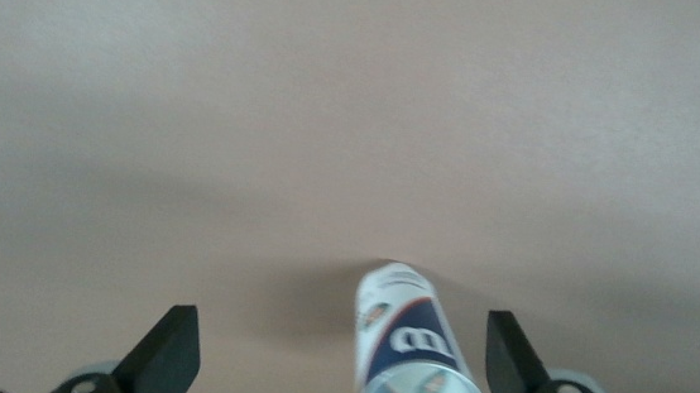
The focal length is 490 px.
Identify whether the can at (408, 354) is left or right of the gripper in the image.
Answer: right
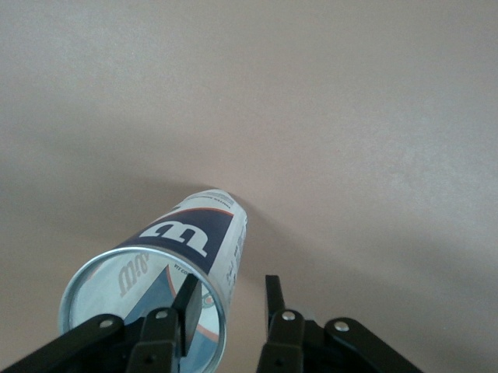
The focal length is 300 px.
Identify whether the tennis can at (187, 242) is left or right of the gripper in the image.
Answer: left
